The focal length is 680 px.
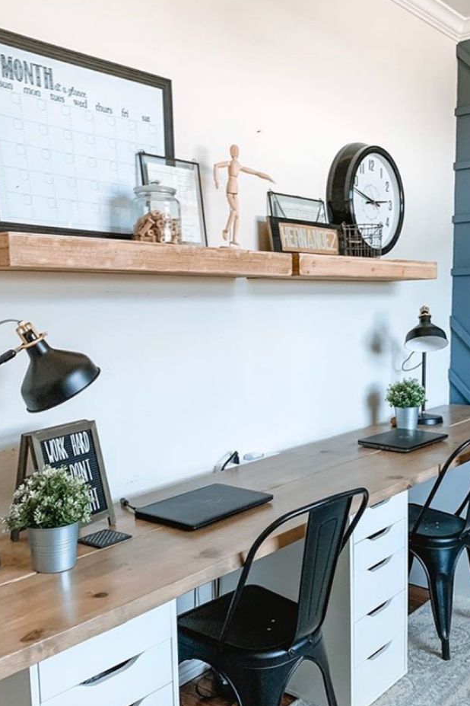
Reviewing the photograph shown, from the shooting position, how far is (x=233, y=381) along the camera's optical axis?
247 cm

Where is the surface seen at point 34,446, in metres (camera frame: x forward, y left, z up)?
(1.64, 0.48, -0.23)

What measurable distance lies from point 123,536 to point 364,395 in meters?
1.71

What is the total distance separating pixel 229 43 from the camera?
2.38 meters

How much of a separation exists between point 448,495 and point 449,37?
2.34 meters

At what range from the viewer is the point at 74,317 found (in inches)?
76.2

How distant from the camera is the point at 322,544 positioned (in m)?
1.68

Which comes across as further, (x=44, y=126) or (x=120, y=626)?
(x=44, y=126)

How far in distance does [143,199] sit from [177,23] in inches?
26.2

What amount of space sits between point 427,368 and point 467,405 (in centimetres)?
36

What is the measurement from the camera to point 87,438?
1.80m

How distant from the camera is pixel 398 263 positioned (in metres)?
2.86

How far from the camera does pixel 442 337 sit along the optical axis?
121 inches

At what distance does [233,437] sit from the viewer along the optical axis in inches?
97.6

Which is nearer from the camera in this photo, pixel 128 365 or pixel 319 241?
pixel 128 365

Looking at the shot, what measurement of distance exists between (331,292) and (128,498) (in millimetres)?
1319

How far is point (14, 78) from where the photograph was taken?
1.74 m

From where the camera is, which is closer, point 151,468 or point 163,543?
point 163,543

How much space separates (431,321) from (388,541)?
5.66 ft

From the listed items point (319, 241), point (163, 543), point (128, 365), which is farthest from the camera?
point (319, 241)

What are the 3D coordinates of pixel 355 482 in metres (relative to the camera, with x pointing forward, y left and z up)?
(2.20, -0.39, -0.42)

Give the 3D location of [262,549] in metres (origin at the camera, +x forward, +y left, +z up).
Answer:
(1.68, -0.07, -0.48)

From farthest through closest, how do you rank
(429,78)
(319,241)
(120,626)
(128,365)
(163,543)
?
(429,78) > (319,241) > (128,365) > (163,543) > (120,626)
